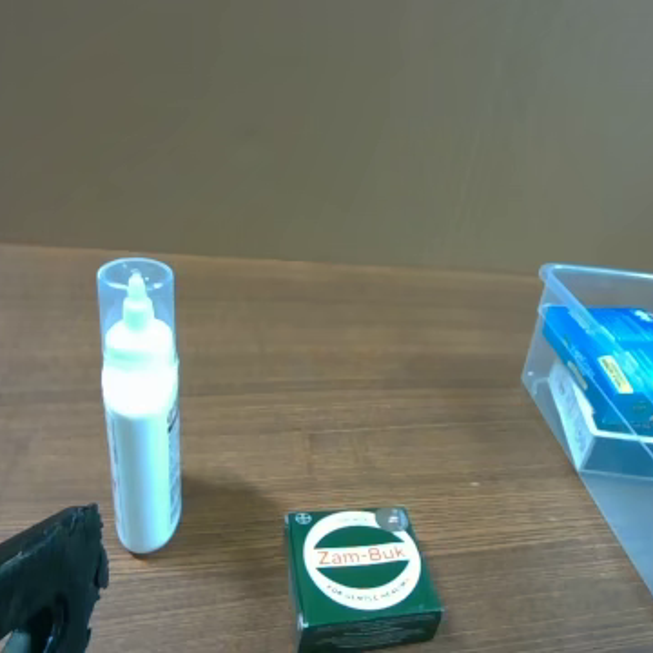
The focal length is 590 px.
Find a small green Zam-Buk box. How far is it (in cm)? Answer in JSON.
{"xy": [367, 606], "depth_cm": 25.6}
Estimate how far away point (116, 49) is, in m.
0.48
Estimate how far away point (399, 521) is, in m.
0.30
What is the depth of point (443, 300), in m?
0.60
